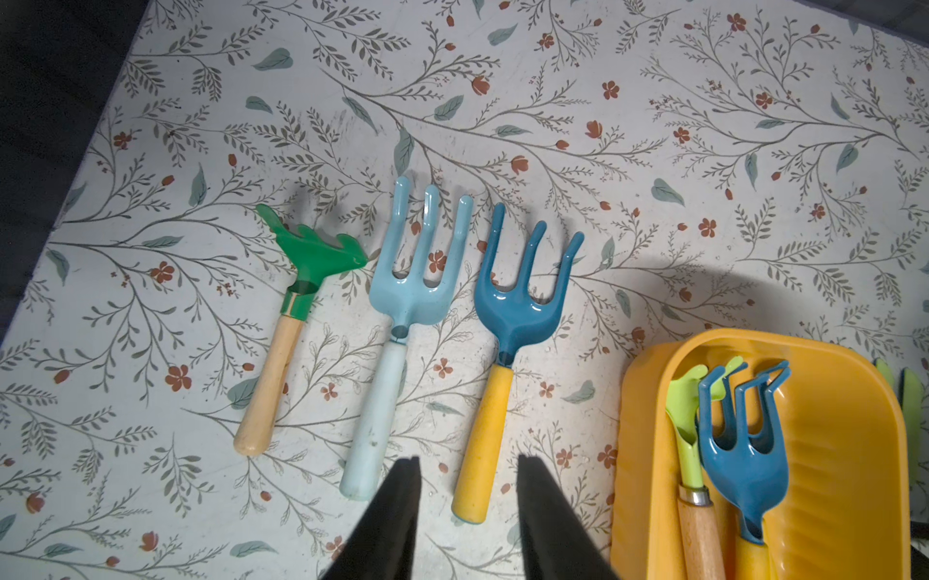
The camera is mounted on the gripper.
Centering the tool tip on the blue fork located at 517,301 calls for a sideways translation of 4.3 cm to the right.
In the gripper's forward direction, the gap from the tips to the blue rake located at 744,451 measures 10.3 cm.
The TCP must translate sideways to align with the lime rake located at 685,416, by 17.0 cm to the right.
Relative to the end effector, the green rake located at 311,255 falls on the left.
In the photo, the pale fork located at 412,282 is found to the left of the gripper.
